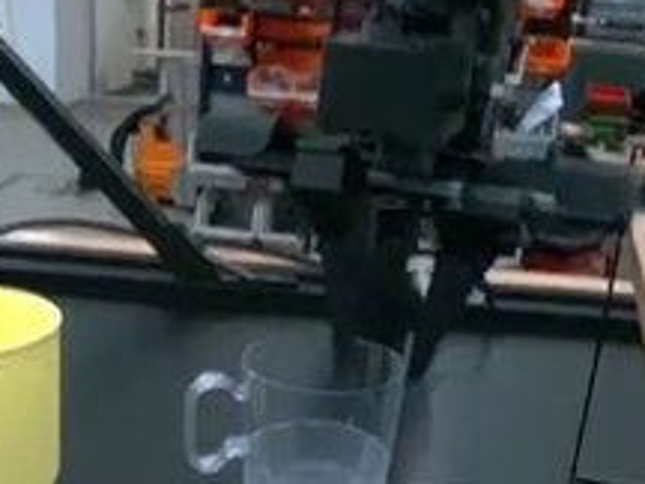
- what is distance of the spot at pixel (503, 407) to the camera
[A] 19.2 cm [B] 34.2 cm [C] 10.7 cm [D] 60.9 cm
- D
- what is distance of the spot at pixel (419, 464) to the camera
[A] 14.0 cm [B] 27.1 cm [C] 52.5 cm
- C
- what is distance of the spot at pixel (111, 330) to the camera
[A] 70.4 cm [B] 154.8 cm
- A
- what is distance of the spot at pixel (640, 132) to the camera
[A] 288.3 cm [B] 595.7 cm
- A
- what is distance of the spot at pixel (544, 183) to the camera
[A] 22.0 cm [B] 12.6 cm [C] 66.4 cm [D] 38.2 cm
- D
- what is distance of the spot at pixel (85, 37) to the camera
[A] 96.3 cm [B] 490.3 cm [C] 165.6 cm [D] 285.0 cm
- B
